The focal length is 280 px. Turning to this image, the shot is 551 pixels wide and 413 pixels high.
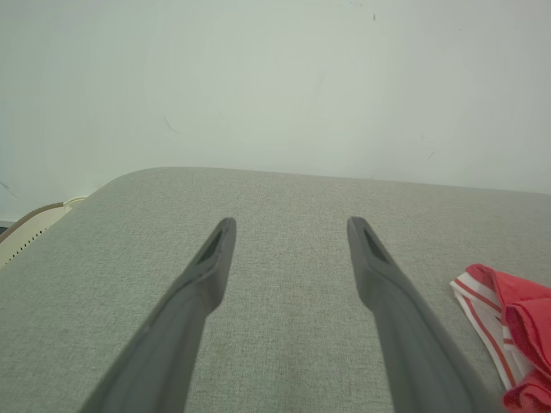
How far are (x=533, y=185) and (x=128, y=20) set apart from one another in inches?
37.35

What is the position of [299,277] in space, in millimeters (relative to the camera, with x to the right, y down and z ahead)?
(22, 65, 249)

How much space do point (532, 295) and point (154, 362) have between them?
0.259 meters

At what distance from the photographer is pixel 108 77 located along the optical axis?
1.922 feet

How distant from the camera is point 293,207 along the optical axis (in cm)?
35.4

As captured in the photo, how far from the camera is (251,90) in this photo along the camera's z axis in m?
0.576

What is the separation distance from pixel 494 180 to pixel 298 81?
0.509m

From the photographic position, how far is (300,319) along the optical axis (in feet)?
0.698

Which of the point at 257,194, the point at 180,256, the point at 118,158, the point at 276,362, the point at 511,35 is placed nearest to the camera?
the point at 276,362

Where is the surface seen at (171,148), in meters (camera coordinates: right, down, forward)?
(-0.235, -0.131, 0.646)

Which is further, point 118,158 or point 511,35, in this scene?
point 118,158

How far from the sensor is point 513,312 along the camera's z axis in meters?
0.176

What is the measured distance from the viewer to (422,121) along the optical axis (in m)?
0.576

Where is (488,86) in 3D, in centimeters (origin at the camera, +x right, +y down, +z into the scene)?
(42.9, -24.4, 53.4)

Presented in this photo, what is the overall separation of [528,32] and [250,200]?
611 millimetres

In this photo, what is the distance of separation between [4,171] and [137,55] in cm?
49.6

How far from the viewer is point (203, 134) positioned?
2.050 feet

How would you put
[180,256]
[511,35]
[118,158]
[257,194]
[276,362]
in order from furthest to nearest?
[118,158]
[511,35]
[257,194]
[180,256]
[276,362]

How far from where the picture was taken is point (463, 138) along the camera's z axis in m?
0.584

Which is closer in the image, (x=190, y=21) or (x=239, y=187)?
(x=239, y=187)

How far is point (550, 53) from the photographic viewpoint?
49.5 cm

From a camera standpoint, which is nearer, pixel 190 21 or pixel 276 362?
pixel 276 362

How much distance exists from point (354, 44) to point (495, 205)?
37.6 cm
